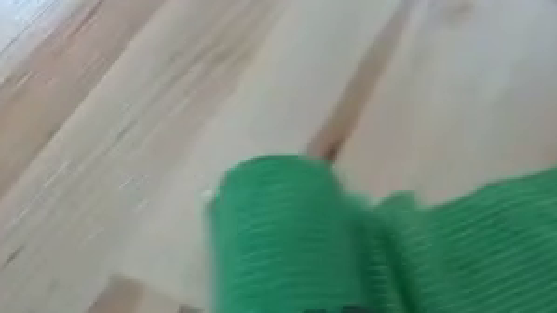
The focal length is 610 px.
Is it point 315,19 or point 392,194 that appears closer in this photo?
point 392,194

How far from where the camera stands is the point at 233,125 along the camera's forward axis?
21.0 cm

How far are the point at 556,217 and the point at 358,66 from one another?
88mm

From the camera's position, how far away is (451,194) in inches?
7.78

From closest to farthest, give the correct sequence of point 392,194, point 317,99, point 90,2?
point 392,194 → point 317,99 → point 90,2

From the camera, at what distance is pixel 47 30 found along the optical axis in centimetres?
23.3

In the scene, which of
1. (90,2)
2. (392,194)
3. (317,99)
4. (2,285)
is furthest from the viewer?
(90,2)

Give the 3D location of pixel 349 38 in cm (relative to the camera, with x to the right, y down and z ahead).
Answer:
(2.7, -4.5, 23.9)

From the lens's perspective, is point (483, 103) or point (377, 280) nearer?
point (377, 280)

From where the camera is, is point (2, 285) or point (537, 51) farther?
point (537, 51)

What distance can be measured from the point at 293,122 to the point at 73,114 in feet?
0.25

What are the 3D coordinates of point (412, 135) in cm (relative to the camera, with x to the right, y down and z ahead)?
(4.6, -0.7, 21.2)

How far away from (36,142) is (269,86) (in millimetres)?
82

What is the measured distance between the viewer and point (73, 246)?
0.587 feet

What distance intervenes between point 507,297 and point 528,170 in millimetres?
52

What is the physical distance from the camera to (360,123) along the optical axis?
8.39 inches

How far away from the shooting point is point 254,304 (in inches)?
5.44

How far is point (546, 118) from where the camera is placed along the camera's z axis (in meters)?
0.22

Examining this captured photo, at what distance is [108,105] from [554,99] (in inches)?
6.31

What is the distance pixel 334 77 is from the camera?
0.741ft

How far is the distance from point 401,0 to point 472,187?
0.09 meters

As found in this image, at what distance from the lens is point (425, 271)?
0.573 ft

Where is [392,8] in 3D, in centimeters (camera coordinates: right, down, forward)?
(4.5, -5.8, 25.0)
